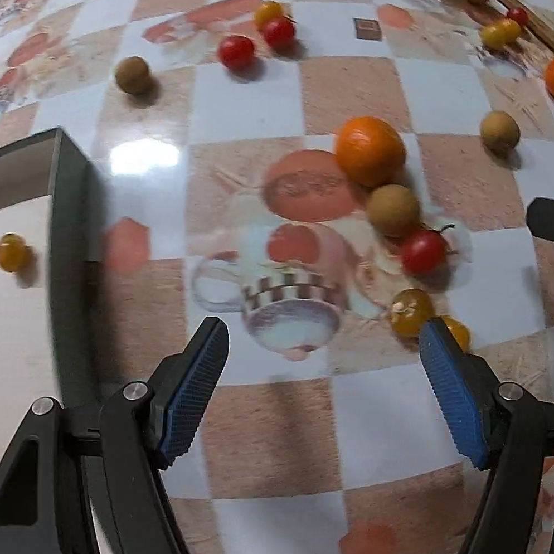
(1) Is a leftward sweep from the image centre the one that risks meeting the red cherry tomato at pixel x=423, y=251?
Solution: no
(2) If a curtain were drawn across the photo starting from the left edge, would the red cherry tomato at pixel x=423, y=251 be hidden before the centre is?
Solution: no
